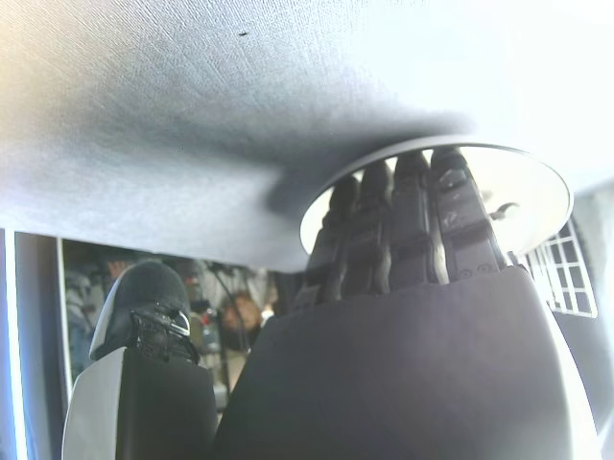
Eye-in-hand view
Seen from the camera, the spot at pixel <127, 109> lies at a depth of 11.3 cm.
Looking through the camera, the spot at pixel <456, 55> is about 11.8 cm away.
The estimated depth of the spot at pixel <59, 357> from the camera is 46.5 cm.
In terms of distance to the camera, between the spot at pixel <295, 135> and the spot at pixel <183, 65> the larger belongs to the spot at pixel <295, 135>.
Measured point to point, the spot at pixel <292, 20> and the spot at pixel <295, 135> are 6.4 cm apart.
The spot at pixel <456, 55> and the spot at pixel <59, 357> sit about 61.7 cm from each other.
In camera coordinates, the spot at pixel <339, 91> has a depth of 12.7 cm.
